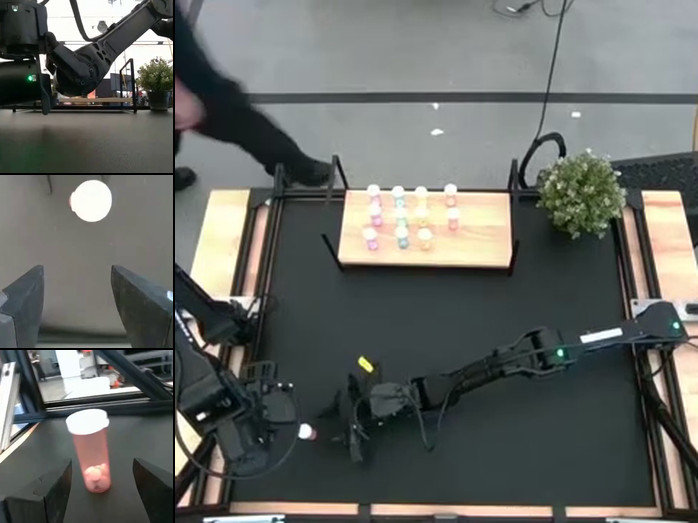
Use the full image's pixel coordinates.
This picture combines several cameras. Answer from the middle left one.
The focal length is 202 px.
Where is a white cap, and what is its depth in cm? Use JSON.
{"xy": [92, 201], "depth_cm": 14.0}
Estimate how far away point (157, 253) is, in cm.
21.4
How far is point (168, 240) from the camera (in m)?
0.212
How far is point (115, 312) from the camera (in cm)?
22.5
